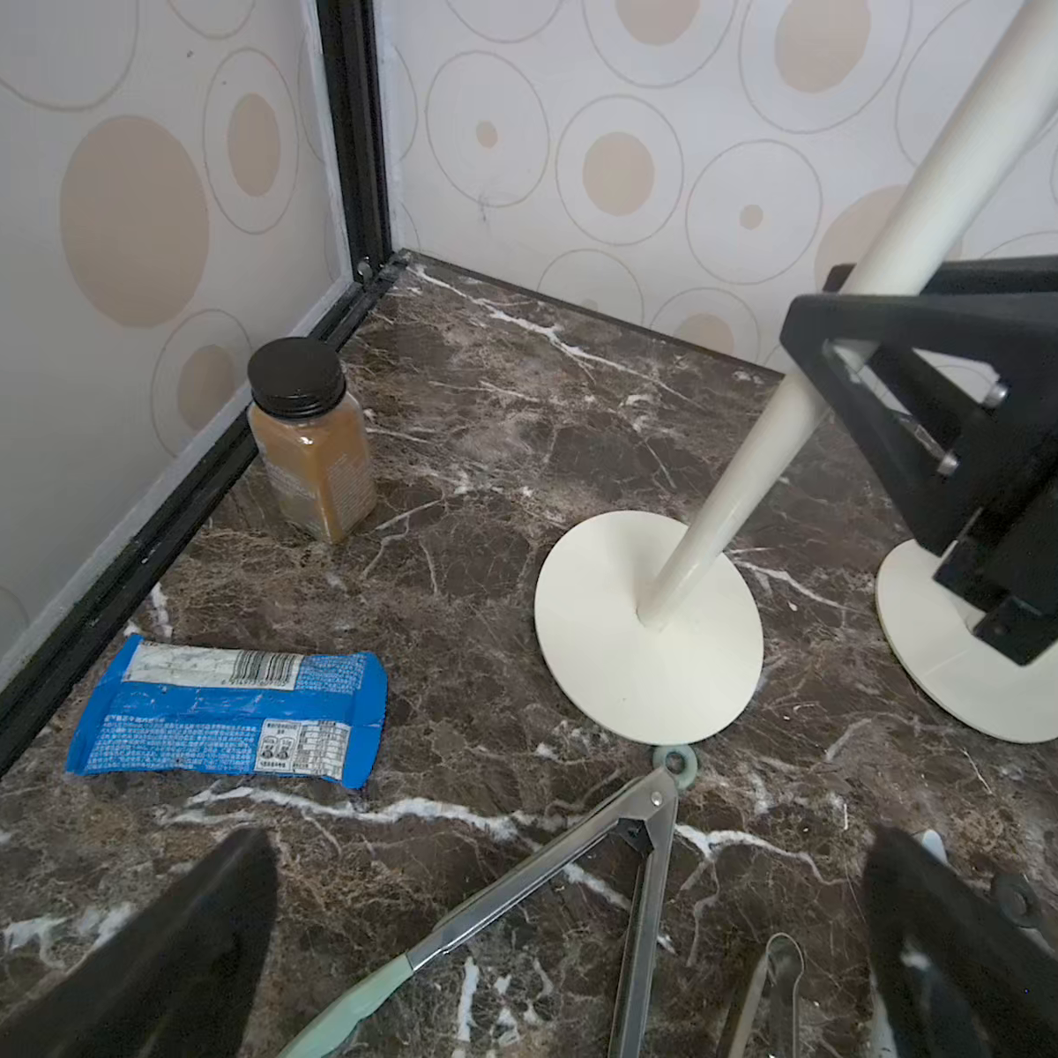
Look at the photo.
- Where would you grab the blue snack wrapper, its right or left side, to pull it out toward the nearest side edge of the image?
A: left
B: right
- A
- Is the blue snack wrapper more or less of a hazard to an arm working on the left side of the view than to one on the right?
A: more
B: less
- A
